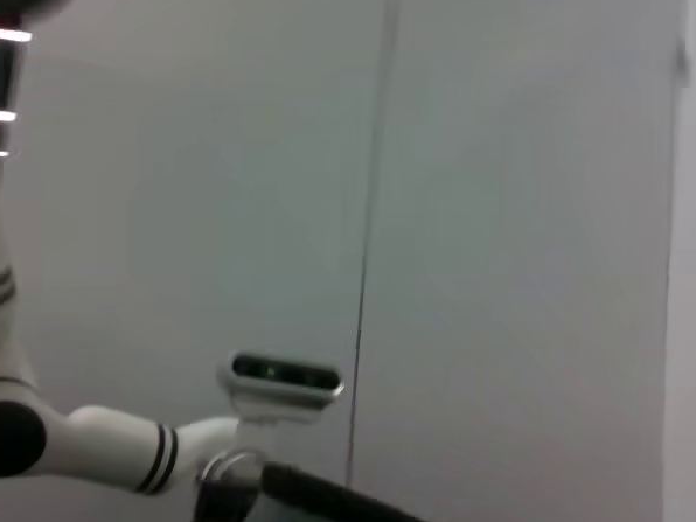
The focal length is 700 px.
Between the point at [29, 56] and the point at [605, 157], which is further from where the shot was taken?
The point at [605, 157].
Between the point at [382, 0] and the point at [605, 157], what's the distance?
About 339 millimetres.
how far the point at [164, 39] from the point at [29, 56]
About 143 millimetres.
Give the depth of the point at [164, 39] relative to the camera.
About 801 millimetres.
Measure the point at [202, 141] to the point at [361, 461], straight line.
About 405 millimetres.
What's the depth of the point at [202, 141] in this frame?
About 803 millimetres.
